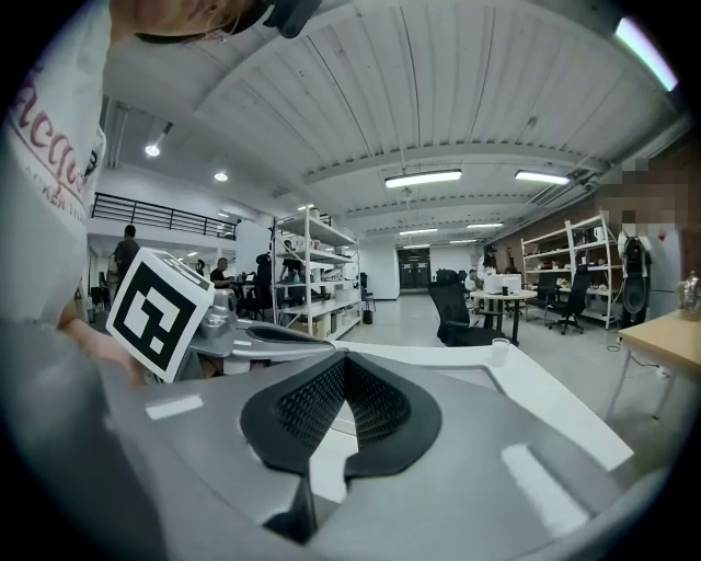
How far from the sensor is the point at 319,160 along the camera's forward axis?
207.5 cm

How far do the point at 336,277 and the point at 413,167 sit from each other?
2.214 meters

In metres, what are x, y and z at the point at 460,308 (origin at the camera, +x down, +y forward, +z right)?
(0.324, 1.511, 1.129)

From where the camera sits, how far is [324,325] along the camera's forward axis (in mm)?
2089

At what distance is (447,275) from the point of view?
62.52 inches

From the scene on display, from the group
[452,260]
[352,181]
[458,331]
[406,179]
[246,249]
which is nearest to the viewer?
[458,331]

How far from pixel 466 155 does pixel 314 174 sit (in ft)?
7.052

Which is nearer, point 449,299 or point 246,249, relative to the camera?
point 449,299

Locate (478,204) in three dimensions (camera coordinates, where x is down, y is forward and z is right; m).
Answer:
(-1.627, 2.990, 2.839)

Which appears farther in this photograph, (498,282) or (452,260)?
(452,260)

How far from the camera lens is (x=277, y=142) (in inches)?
64.02

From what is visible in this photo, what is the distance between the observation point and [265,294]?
6.275 ft

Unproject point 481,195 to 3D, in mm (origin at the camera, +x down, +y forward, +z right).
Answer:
(-1807, 2887, 2887)

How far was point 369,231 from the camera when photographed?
4.901m

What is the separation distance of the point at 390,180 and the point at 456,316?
192.6cm

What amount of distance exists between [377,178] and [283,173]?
1.539 meters

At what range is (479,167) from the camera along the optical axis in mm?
1983

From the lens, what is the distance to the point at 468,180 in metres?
2.420

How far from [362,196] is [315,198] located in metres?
0.993

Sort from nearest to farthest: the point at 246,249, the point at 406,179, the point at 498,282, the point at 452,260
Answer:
the point at 498,282, the point at 406,179, the point at 452,260, the point at 246,249

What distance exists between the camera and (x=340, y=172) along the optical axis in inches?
84.74

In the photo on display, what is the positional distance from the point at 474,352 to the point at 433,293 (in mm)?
1135

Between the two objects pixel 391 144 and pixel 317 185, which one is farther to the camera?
pixel 317 185
